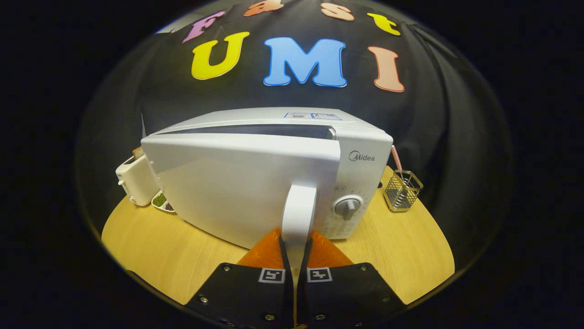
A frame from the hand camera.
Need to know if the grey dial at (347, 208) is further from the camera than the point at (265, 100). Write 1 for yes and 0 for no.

0

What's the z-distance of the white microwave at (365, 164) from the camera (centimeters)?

Estimated at 15.6cm.

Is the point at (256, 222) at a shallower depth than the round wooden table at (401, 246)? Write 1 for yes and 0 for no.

1

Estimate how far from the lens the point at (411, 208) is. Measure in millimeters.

Around 323mm.

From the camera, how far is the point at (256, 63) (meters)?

Close to 0.433m.

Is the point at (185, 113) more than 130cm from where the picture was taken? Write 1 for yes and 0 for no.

0

